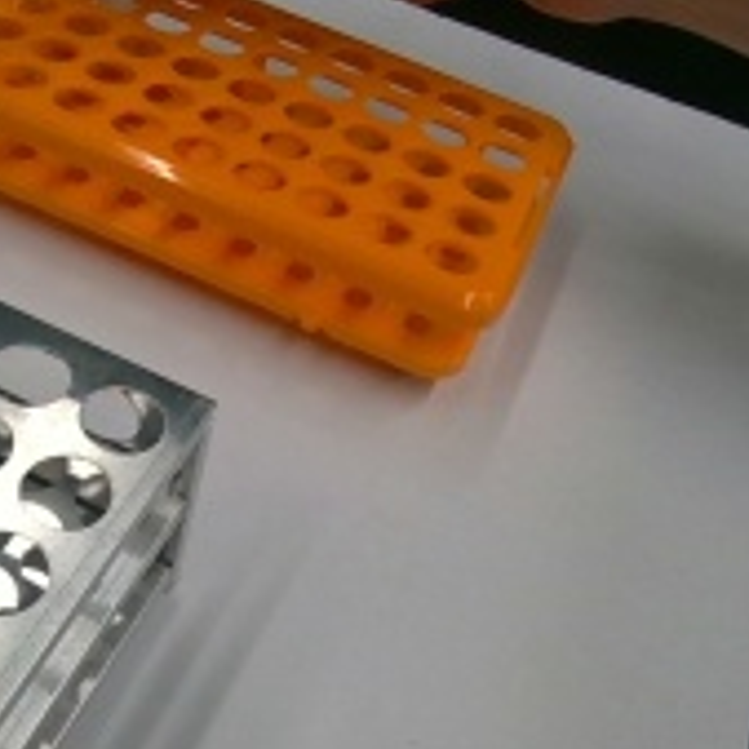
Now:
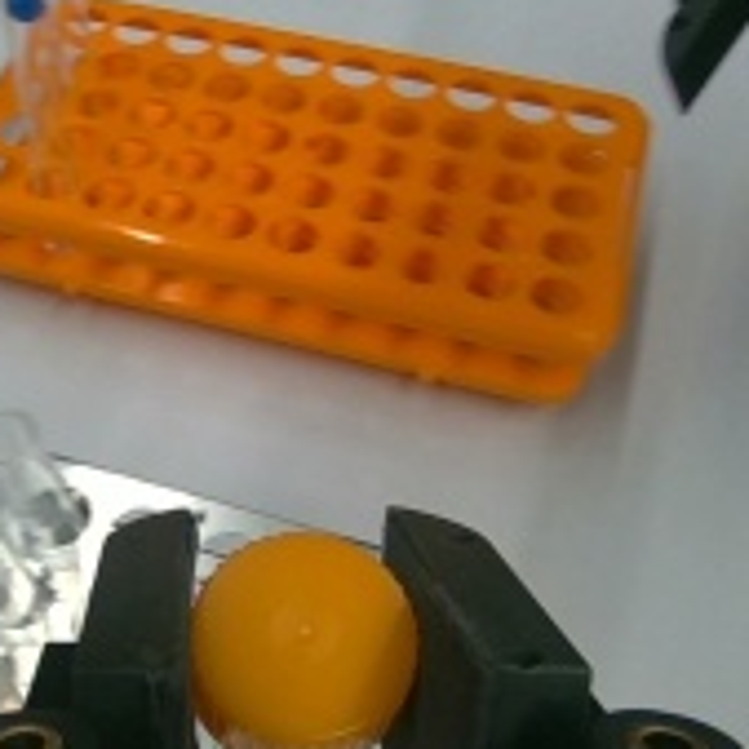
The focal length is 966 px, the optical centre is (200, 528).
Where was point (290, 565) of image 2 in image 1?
moved
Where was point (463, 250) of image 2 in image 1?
[368, 200]
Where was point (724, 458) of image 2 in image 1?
[599, 472]
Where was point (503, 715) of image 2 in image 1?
on the gripper
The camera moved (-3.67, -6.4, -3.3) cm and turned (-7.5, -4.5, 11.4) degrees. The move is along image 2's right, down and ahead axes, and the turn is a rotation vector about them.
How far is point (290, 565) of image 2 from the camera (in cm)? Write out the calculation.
Same point in image 1: it moved, so can't triangulate
Depth by eye ≈ 9.0 cm
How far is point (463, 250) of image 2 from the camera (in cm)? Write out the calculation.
Same point in image 1: (368, 200)
Lens distortion: small
With the camera's turn undone = (368, 200) rotated by (7.5, 4.5, -11.4) degrees = (372, 9)
Parallax in y = 9 - 250 = -241 px
Pixels from centre = 9 - 528 = -519 px
Depth = (focal length × move down - pixels from centre × move ahead) / parallax = (966 × (-6.4) - (-519) × (-3.3)) / (-241) = (-6182.4 - 1712.7) / (-241) = -7895.1 / (-241) = 32.8 cm
